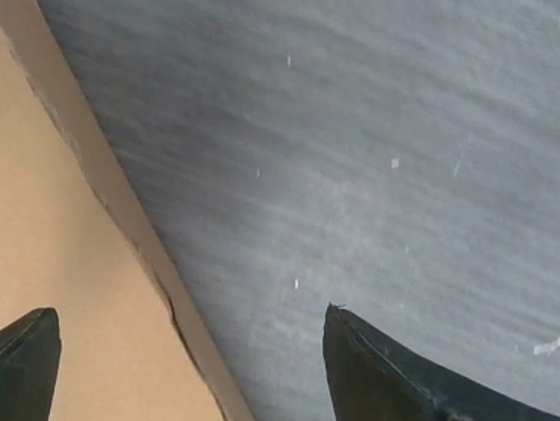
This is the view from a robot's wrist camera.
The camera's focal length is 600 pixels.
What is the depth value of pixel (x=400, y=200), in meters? 0.229
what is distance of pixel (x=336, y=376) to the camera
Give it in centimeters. 13.4
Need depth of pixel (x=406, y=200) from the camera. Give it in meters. 0.229
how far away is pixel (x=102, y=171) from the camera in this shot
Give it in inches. 7.0
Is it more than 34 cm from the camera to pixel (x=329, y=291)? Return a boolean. False
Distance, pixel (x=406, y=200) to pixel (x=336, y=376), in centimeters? 10.9
